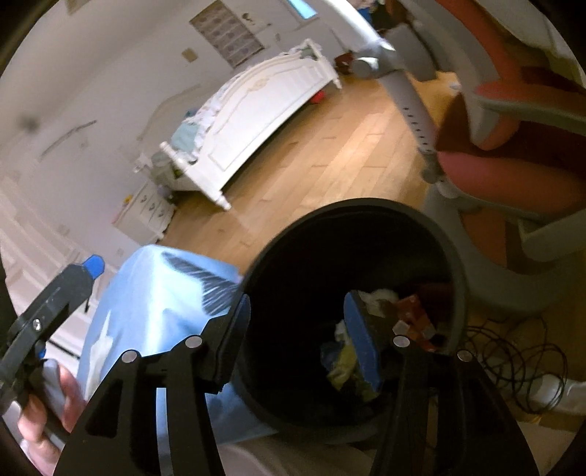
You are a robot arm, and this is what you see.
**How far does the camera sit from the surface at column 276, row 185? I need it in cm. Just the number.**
143

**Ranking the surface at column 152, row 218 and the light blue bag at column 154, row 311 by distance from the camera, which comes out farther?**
surface at column 152, row 218

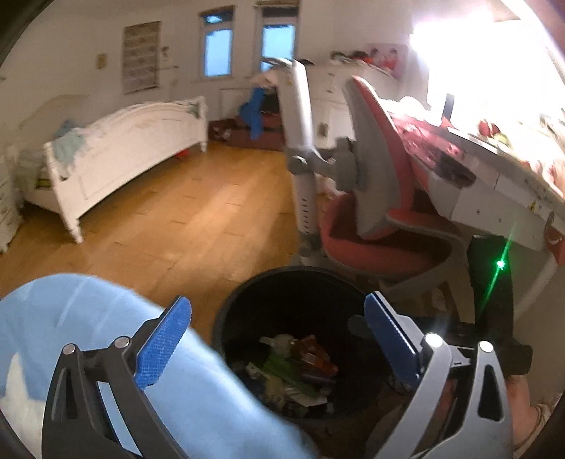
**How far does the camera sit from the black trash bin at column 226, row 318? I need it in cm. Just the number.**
31

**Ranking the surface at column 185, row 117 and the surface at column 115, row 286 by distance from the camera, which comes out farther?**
surface at column 185, row 117

